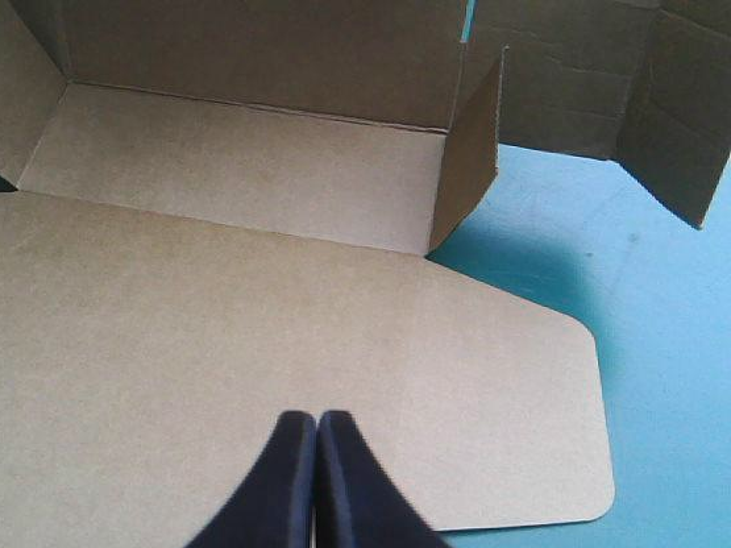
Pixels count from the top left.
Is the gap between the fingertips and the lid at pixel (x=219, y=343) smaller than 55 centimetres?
yes
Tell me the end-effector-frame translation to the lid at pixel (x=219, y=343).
left by 4.9 centimetres / down by 7.8 centimetres / forward by 21.0 centimetres
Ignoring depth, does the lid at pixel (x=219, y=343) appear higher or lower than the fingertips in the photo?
higher
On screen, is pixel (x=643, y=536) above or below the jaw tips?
below
